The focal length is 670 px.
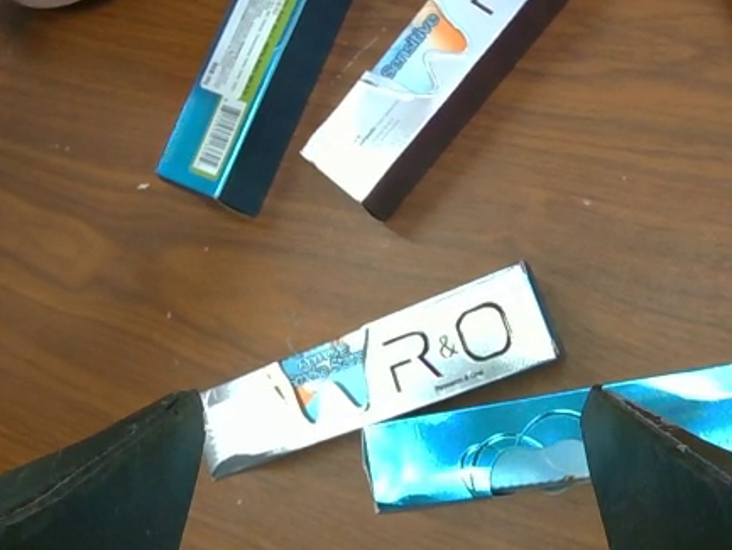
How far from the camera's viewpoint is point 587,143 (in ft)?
1.113

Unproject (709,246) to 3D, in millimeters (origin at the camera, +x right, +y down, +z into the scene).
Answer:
(163, -14, 309)

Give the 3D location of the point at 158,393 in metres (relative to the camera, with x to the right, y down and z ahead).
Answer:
(-0.126, 0.072, 0.406)

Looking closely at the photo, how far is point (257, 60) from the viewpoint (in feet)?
1.226

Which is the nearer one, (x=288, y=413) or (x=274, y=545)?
(x=288, y=413)

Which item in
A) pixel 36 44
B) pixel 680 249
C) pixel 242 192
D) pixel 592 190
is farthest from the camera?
pixel 36 44

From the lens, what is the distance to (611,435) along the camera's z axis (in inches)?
5.00

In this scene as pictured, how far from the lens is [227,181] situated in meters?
0.370

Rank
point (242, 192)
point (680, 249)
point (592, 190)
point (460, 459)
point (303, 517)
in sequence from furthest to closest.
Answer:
point (242, 192) > point (303, 517) > point (592, 190) > point (680, 249) > point (460, 459)

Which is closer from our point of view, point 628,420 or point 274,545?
point 628,420

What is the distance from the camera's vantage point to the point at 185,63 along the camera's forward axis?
444 millimetres

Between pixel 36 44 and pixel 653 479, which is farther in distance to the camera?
pixel 36 44

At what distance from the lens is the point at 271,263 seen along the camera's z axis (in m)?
0.394

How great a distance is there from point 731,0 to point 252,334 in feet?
1.001

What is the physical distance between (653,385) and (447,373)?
8.9 centimetres

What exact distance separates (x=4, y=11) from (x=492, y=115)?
15.21 inches

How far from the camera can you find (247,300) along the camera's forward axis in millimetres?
395

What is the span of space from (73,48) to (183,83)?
103 mm

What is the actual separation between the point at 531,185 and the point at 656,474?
25.9cm

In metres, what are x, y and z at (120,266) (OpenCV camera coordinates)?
(-0.157, -0.005, 0.434)

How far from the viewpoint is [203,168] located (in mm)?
374

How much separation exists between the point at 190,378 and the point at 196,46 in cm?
21.3

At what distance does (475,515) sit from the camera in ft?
1.065
